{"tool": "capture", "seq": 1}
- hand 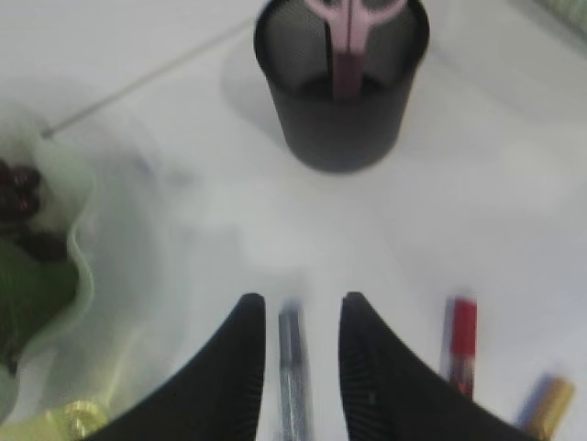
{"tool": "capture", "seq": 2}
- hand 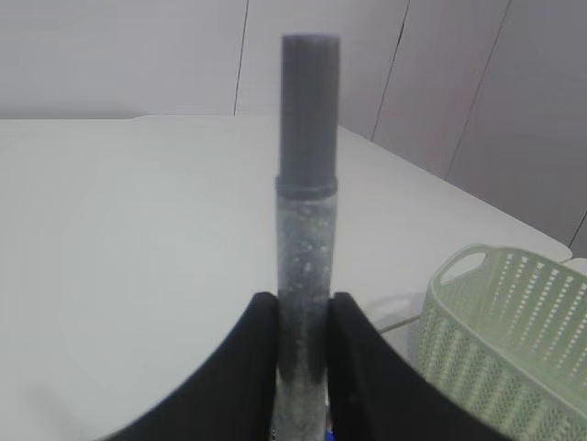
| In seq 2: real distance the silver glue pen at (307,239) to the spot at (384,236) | 45.3 cm |
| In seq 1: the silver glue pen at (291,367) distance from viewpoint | 26.4 cm |
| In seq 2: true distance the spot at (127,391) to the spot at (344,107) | 84.7 cm |
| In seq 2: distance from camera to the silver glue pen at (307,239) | 10.8 cm |
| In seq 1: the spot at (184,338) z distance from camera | 28.1 cm |
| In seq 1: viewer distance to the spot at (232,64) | 32.1 cm |
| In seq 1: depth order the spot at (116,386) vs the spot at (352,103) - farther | the spot at (116,386) |
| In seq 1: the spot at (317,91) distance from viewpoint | 29.2 cm |
